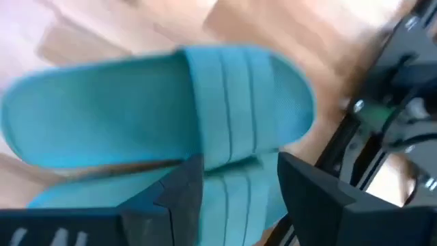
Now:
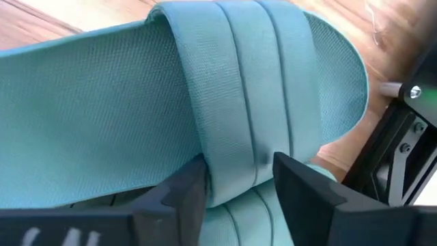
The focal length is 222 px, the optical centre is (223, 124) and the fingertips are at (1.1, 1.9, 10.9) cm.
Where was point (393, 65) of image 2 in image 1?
[347, 87]
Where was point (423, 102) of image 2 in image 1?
[368, 114]
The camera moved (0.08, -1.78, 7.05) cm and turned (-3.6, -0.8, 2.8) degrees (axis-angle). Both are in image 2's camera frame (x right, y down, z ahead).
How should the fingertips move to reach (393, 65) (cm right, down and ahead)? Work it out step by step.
In image 1: (347, 87)
Lens distortion: small
Corrected for the turn = (347, 87) rotated by (3.6, 0.8, -2.8) degrees = (350, 66)
Disparity in x = 350 - 393 = -43 px
Pixels from centre = 350 - 223 = 127 px
Depth = (focal length * move right - pixels from centre * move ahead) / disparity = (222 * 0.08 - 127 * 7.05) / (-43) = (17.76 - 895.35) / (-43) = -877.59 / (-43) = 20.4 cm
Right of the camera ~ 15.8 cm
Down from the camera ~ -5.4 cm
Offset = (right, down, depth) - fingertips = (15.8, -5.4, 20.4) - (1.1, 1.9, 10.9) = (14.7, -7.3, 9.5) cm
Would closing now pinch that exact spot? no
